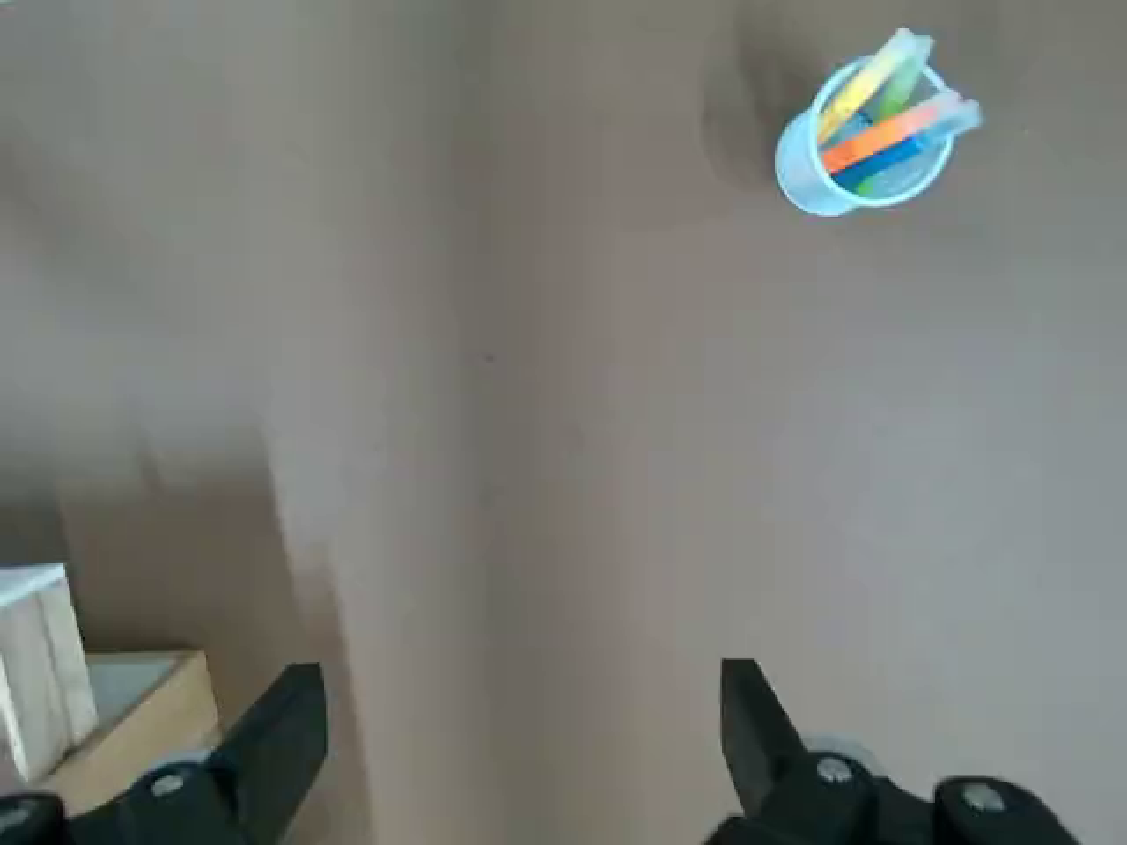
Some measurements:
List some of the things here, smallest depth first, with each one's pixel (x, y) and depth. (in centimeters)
- yellow marker: [900, 46]; 39.7 cm
- green marker: [898, 90]; 42.3 cm
- orange marker: [879, 136]; 44.1 cm
- blue marker: [860, 178]; 47.7 cm
- light blue cup: [802, 176]; 48.5 cm
- white wooden block: [46, 696]; 48.6 cm

